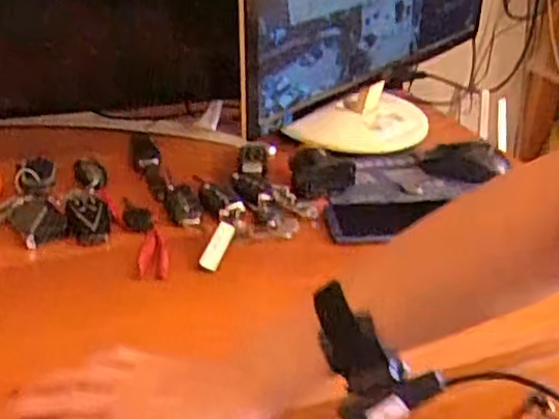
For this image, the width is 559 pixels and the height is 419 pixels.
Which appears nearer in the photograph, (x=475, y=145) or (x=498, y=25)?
(x=475, y=145)

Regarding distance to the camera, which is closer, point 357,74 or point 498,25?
point 357,74

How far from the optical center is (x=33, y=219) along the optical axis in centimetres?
70.8

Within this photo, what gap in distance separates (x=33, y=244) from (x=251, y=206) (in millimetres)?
223

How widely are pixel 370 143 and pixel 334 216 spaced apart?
17.8 cm

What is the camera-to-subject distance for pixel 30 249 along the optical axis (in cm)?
69.0

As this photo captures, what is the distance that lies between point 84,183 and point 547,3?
779 mm

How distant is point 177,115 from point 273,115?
21.2 cm

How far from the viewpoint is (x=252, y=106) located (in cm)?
72.9

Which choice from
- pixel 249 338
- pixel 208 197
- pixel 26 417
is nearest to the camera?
pixel 26 417

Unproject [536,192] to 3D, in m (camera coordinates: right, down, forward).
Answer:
(0.153, -0.010, 0.430)

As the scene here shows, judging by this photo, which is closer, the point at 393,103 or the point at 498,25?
the point at 393,103

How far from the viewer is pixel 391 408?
1.499ft

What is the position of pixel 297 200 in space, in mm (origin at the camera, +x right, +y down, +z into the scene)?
(19, -9, 776)

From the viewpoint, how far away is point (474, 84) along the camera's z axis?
1114 millimetres

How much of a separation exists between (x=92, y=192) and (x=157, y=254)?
5.56 inches

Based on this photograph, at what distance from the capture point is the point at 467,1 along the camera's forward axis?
103.5 centimetres

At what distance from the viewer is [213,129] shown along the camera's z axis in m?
0.927

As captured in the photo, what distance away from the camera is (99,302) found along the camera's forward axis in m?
0.642

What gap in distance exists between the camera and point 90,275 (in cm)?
65.9

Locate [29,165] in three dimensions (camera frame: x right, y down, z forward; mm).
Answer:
(-279, -49, 809)

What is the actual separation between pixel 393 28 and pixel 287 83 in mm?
199

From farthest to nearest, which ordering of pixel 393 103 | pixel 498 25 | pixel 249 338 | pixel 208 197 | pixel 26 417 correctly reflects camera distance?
1. pixel 498 25
2. pixel 393 103
3. pixel 208 197
4. pixel 249 338
5. pixel 26 417
